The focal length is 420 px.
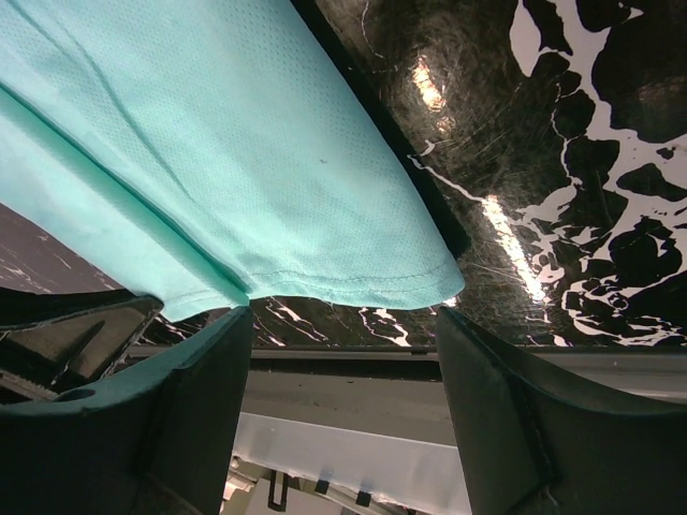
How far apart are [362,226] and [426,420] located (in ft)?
0.74

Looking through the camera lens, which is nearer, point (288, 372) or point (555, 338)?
point (555, 338)

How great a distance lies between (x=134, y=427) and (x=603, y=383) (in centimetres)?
22.0

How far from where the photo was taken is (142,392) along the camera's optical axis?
0.251 ft

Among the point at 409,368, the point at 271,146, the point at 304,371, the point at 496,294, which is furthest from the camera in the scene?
the point at 304,371

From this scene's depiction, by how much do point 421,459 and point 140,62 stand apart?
433mm

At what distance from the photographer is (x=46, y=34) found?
13.6cm

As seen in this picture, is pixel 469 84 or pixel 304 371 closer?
pixel 469 84

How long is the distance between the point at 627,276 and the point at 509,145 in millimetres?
69

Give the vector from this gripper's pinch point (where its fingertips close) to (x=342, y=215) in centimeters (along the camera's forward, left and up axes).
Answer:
(0.9, 0.0, 3.7)

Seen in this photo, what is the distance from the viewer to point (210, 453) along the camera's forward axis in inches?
4.14

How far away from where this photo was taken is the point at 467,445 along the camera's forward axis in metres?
0.11

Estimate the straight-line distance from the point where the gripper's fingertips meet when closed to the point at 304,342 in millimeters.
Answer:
150

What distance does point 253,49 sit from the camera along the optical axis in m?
0.12

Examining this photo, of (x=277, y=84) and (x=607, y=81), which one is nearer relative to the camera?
(x=607, y=81)

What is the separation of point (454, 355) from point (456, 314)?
0.01m

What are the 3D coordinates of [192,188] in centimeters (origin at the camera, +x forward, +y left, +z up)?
(17.8, 6.6, 3.1)

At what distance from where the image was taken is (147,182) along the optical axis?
0.18 meters

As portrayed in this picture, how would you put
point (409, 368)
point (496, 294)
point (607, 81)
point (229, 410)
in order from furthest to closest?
point (409, 368) → point (496, 294) → point (229, 410) → point (607, 81)

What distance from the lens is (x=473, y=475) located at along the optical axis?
0.11m

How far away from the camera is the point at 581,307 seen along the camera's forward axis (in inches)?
6.53

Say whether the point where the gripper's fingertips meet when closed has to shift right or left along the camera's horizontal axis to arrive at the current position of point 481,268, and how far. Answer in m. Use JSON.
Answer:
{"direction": "right", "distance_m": 0.055}

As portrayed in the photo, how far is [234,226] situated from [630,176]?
150 mm

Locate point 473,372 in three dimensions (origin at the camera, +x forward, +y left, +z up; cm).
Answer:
(10.8, -3.2, -2.8)

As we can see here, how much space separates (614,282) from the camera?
0.15m

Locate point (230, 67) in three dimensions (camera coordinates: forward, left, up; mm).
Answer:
(126, 35, 59)

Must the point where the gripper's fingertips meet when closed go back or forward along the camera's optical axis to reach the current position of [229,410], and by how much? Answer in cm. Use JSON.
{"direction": "back", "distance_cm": 2.8}
